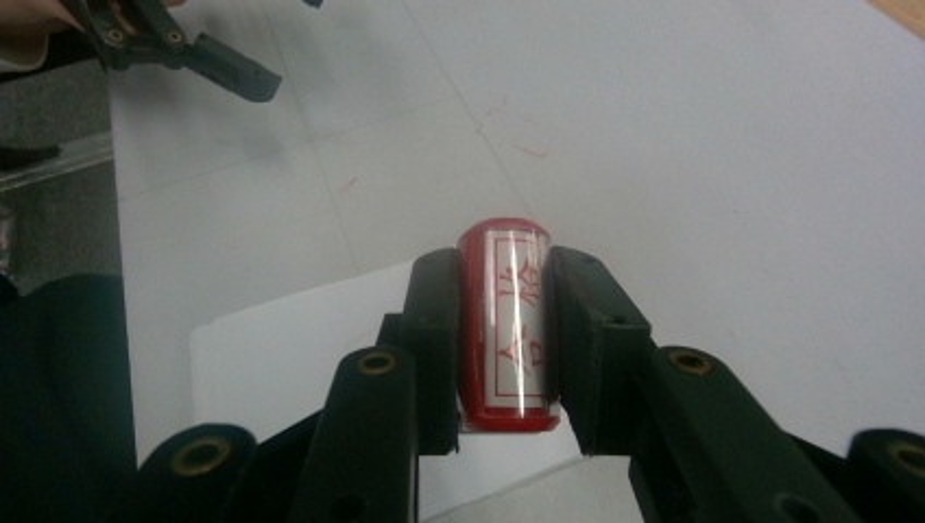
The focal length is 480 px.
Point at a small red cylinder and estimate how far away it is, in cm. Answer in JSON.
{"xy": [505, 395], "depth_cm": 9.0}
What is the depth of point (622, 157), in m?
0.260
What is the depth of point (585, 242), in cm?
23.4
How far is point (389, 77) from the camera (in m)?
0.295
